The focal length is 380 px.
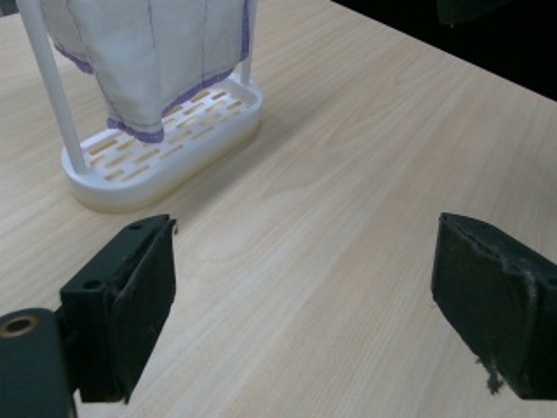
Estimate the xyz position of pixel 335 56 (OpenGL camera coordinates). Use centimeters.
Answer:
(6.4, 17.4, -43.0)

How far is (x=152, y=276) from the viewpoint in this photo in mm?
79

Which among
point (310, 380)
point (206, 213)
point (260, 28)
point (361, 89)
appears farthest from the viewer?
point (260, 28)

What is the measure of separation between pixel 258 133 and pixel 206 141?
6.5cm

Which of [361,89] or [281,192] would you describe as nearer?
[281,192]

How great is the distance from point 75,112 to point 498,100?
1.422 feet

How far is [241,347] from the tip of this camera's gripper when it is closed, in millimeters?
118

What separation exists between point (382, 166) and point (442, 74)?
0.673 ft

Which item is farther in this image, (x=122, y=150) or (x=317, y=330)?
(x=122, y=150)

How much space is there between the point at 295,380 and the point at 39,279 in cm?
15.3

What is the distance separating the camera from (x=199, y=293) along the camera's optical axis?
0.726 ft

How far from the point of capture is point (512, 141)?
378 millimetres

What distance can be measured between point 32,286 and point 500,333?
0.23 meters

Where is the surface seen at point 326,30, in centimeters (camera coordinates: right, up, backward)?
(5.9, 22.2, -47.0)

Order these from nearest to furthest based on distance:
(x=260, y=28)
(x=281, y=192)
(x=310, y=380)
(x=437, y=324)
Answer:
(x=310, y=380) → (x=437, y=324) → (x=281, y=192) → (x=260, y=28)

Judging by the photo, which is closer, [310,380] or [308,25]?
[310,380]

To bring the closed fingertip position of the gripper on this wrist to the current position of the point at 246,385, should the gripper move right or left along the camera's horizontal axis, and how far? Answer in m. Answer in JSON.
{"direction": "left", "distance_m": 0.025}

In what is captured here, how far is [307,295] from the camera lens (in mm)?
232

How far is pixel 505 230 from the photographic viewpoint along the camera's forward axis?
0.30m

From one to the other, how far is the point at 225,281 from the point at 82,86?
0.23 metres

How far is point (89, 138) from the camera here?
265 millimetres

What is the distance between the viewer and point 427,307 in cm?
24.0

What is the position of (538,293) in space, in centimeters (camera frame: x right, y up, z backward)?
(4.5, -1.5, -6.5)

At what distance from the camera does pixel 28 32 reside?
0.527 feet

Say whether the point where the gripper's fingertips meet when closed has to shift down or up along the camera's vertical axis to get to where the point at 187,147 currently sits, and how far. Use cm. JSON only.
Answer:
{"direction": "up", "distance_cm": 5.0}

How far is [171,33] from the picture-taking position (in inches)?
7.76

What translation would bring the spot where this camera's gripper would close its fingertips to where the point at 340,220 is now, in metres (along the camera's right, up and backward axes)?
(0.036, -0.001, -0.161)
